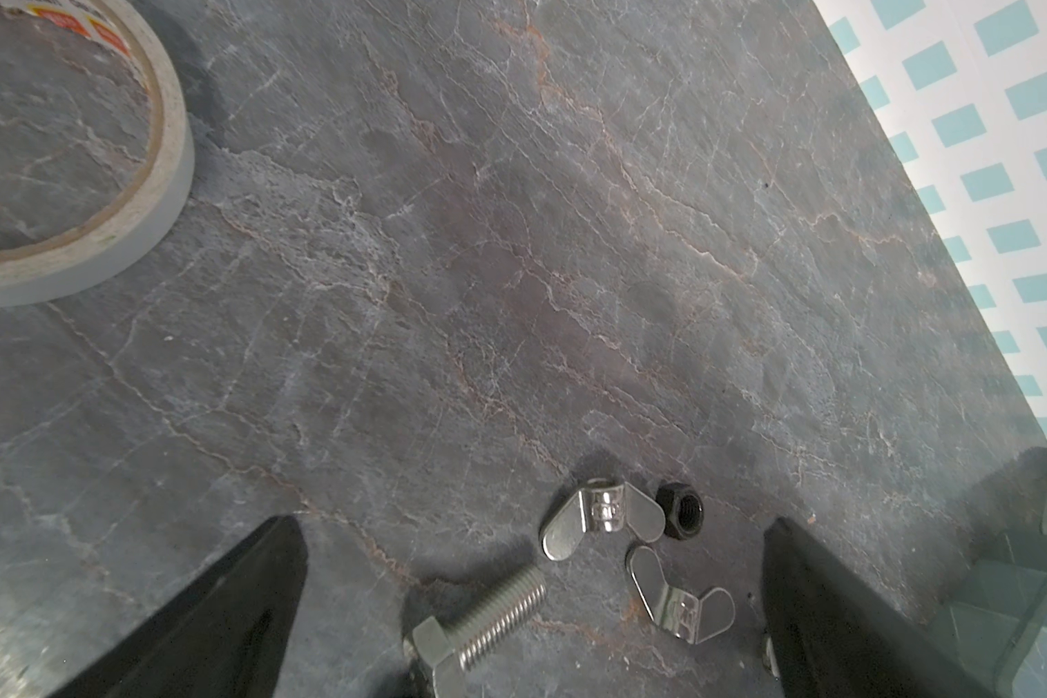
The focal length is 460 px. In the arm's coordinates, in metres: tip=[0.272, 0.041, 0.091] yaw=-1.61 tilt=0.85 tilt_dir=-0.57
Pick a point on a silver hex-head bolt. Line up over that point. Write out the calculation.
Silver hex-head bolt: pixel (478, 621)
Where the gripper would land: (401, 486)
Error right in the image ≈ 0.025 m
Error up in the image ≈ -0.041 m
Image right, in the arm's axes = (cos(yaw), sin(yaw)) = (cos(-1.61), sin(-1.61)) = (-0.039, -0.999)
Image up, in the arm's axes = (-sin(yaw), cos(yaw)) = (0.999, -0.039)
Move = error right × image right + error up × image up = 0.025 × (-0.039, -0.999) + (-0.041) × (0.999, -0.039) = (-0.042, -0.023) m
Goal = tip + move = (0.272, 0.041) + (-0.042, -0.023) = (0.230, 0.018) m
Distance to move = √((-0.042)² + (-0.023)²) = 0.048 m
Lined up already (within 0.02 m)? 0.048 ≥ 0.02, so no
